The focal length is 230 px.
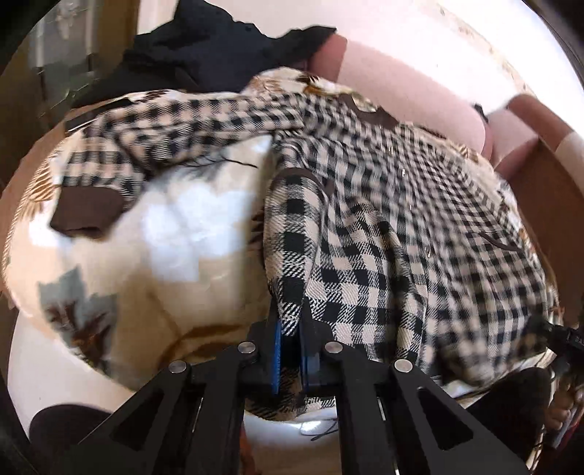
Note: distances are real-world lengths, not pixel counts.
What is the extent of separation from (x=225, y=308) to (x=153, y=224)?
0.334ft

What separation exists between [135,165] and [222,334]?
0.185 meters

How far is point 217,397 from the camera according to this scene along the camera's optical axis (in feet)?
0.162

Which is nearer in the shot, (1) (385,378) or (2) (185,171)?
(1) (385,378)

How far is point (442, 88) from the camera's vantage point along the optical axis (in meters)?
0.540

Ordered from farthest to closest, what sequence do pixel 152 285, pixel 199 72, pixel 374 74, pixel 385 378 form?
pixel 374 74
pixel 199 72
pixel 152 285
pixel 385 378

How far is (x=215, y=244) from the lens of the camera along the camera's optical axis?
18.4cm

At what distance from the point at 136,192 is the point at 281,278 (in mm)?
182

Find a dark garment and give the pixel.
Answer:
(204,47)

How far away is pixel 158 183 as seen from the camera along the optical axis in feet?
0.660

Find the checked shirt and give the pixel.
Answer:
(401, 205)

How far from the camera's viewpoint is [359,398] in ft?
0.164

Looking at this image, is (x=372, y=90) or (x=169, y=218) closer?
(x=169, y=218)

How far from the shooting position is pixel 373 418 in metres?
0.043

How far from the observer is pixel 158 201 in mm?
190

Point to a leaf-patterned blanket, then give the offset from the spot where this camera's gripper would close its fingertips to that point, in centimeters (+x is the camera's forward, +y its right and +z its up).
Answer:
[176, 234], offset (4.8, -9.9, 4.4)

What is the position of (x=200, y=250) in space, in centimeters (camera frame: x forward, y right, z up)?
(17.8, -7.5, -0.4)

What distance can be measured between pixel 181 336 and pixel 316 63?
781mm

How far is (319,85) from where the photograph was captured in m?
0.514

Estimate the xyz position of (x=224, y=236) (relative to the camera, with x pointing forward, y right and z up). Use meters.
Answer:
(0.189, -0.057, 0.007)
